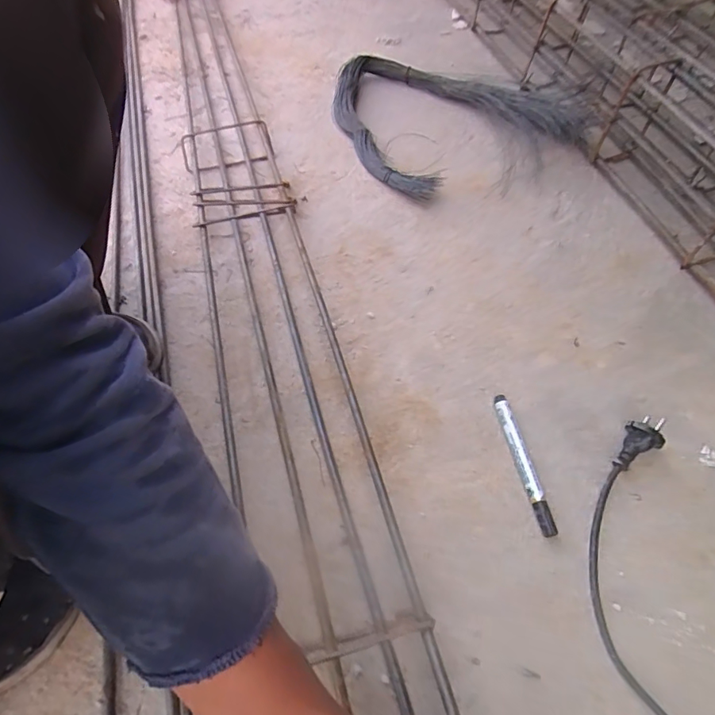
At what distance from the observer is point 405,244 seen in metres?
0.678

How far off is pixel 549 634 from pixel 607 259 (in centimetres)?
46.7

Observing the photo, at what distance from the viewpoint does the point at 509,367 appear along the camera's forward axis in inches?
22.49

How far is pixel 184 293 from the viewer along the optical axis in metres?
0.631

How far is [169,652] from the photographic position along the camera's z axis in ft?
0.864

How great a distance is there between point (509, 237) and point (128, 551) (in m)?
0.610

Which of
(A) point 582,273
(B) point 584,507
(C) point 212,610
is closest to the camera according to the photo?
(C) point 212,610

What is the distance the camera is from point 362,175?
75.1 centimetres

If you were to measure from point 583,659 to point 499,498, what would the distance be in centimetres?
13.8

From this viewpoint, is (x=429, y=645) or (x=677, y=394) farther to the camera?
(x=677, y=394)

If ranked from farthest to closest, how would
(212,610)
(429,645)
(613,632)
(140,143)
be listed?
1. (140,143)
2. (613,632)
3. (429,645)
4. (212,610)

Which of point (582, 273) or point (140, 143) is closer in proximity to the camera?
point (582, 273)

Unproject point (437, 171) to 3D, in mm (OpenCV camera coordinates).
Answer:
(120, -283, 707)

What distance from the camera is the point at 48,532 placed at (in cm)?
25.3

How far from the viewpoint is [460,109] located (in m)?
0.833

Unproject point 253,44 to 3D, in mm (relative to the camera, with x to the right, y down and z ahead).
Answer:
(-231, -696, 998)

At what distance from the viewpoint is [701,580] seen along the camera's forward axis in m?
0.456

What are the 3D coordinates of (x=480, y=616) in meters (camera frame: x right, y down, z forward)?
(0.107, 0.227, 0.443)

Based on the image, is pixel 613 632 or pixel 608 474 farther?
pixel 608 474

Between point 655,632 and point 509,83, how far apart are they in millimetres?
809

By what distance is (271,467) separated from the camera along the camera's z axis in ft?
1.675

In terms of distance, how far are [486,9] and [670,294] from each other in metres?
0.781

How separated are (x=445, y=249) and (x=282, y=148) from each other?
353 mm
